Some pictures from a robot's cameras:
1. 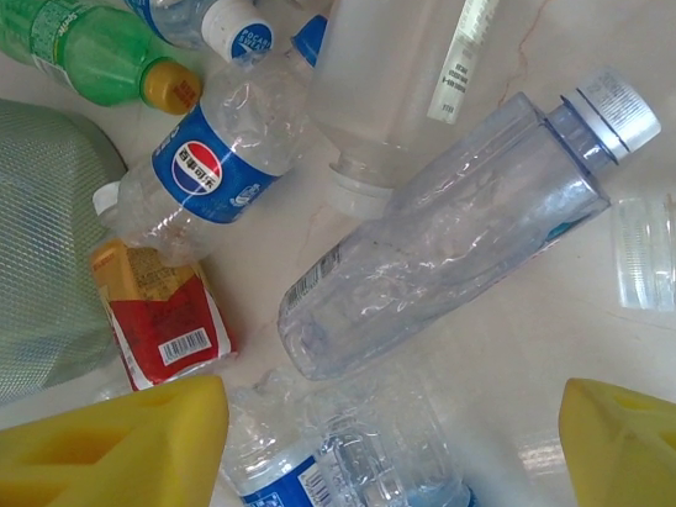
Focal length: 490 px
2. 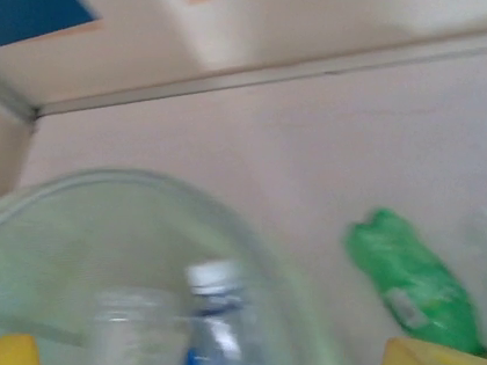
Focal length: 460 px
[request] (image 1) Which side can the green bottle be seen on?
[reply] left
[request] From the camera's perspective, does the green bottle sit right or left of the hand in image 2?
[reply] right
